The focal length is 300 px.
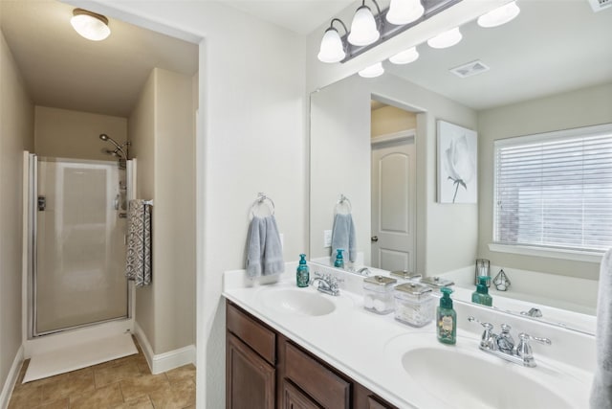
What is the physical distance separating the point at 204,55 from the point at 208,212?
0.84 m

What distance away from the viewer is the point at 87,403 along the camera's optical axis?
2.04m

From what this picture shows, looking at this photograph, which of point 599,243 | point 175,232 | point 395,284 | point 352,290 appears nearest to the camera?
point 599,243

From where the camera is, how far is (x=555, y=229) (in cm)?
99

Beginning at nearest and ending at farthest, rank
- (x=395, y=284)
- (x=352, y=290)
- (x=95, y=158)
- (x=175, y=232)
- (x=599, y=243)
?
(x=599, y=243), (x=395, y=284), (x=352, y=290), (x=175, y=232), (x=95, y=158)

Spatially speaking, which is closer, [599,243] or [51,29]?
[599,243]

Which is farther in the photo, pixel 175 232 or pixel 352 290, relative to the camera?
pixel 175 232

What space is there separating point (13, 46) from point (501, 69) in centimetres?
287

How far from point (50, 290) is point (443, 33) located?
3.80 meters

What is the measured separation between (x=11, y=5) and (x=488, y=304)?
2707 millimetres

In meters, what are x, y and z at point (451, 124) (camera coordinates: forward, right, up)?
(1.28, 0.62, 0.34)

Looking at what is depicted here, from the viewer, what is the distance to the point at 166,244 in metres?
2.47

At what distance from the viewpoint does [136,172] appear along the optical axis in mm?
3016

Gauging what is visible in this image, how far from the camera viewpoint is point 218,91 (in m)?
1.63

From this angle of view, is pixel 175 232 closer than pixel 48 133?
Yes

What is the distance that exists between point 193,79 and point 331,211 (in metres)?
1.73

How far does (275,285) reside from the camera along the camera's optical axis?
175 centimetres

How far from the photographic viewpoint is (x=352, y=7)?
1624 millimetres

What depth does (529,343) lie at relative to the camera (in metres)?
0.95

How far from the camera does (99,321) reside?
3062 mm

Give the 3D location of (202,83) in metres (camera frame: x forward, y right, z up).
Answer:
(1.62, -0.56, 0.65)

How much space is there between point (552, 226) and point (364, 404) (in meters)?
0.83

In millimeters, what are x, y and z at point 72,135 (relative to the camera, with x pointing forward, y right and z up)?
(3414, -2658, 783)
